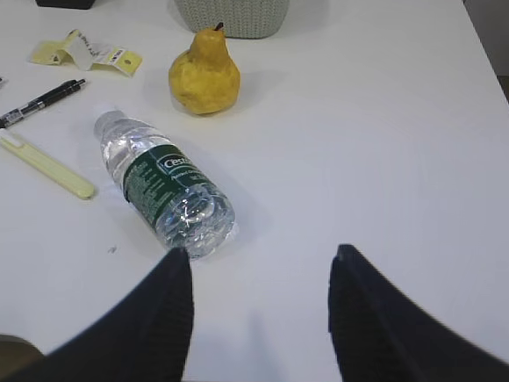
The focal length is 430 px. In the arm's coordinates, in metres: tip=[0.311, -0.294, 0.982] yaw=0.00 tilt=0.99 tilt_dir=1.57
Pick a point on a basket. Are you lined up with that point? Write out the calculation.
Basket: pixel (248, 2)
Spot straight below the gripper: (252, 367)
Offset right in the picture ≈ -0.001 m
Offset up in the picture ≈ 0.378 m
Picture right, in the arm's axes = (cos(yaw), sin(yaw)) = (cos(0.00), sin(0.00)) = (1.000, 0.000)
Picture up, in the arm's axes = (-sin(yaw), cos(yaw)) = (0.000, 1.000)
Move = offset right × picture right + offset up × picture up = -0.001 × (1.000, 0.000) + 0.378 × (0.000, 1.000) = (-0.001, 0.378) m
Target = tip + move = (0.311, -0.294) + (-0.001, 0.378) = (0.310, 0.084) m
Length of the move = √((-0.001)² + 0.378²) = 0.378 m
Lined up (within 0.02 m)? 0.378 ≥ 0.02, so no
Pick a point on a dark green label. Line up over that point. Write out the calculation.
Dark green label: pixel (161, 171)
Spot straight below the gripper: (252, 367)
Offset right in the picture ≈ -0.071 m
Offset up in the picture ≈ 0.137 m
Picture right, in the arm's axes = (cos(yaw), sin(yaw)) = (cos(0.00), sin(0.00)) = (1.000, 0.000)
Picture up, in the arm's axes = (-sin(yaw), cos(yaw)) = (0.000, 1.000)
Move = offset right × picture right + offset up × picture up = -0.071 × (1.000, 0.000) + 0.137 × (0.000, 1.000) = (-0.071, 0.137) m
Target = tip + move = (0.311, -0.294) + (-0.071, 0.137) = (0.240, -0.157) m
Length of the move = √((-0.071)² + 0.137²) = 0.154 m
Already lined up (within 0.02 m)? 0.154 ≥ 0.02, so no
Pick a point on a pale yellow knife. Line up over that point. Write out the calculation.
Pale yellow knife: pixel (61, 175)
Spot straight below the gripper: (252, 367)
Offset right in the picture ≈ -0.173 m
Offset up in the picture ≈ 0.167 m
Picture right, in the arm's axes = (cos(yaw), sin(yaw)) = (cos(0.00), sin(0.00)) = (1.000, 0.000)
Picture up, in the arm's axes = (-sin(yaw), cos(yaw)) = (0.000, 1.000)
Move = offset right × picture right + offset up × picture up = -0.173 × (1.000, 0.000) + 0.167 × (0.000, 1.000) = (-0.173, 0.167) m
Target = tip + move = (0.311, -0.294) + (-0.173, 0.167) = (0.138, -0.127) m
Length of the move = √((-0.173)² + 0.167²) = 0.240 m
Already lined up (within 0.02 m)? 0.240 ≥ 0.02, so no
